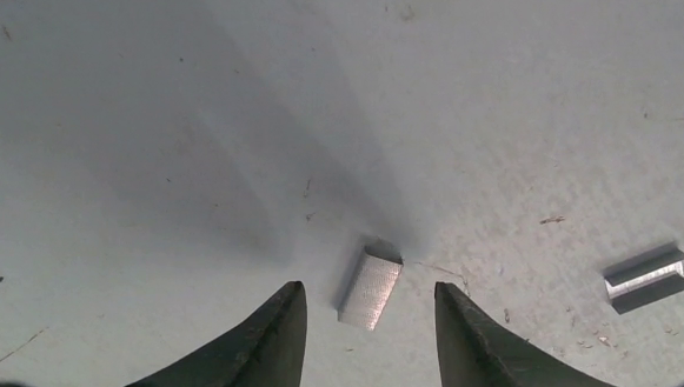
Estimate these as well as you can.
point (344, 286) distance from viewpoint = 6.4 inches
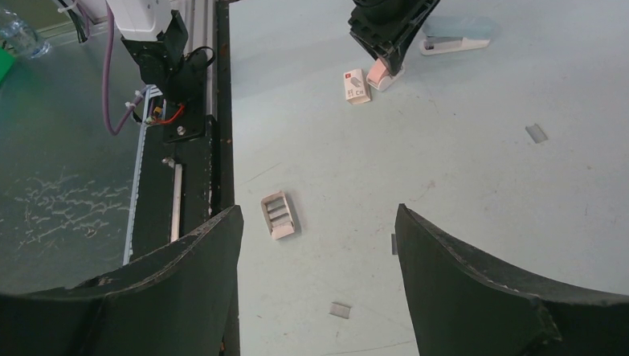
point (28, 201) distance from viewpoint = 22.2 inches
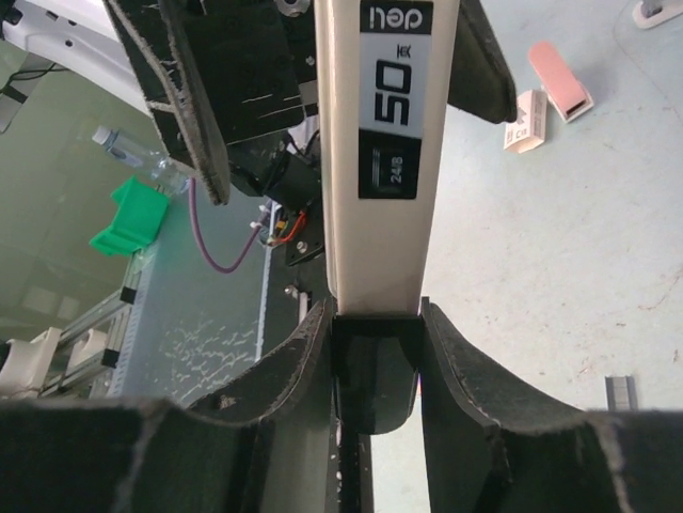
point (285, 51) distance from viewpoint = 7.6 inches
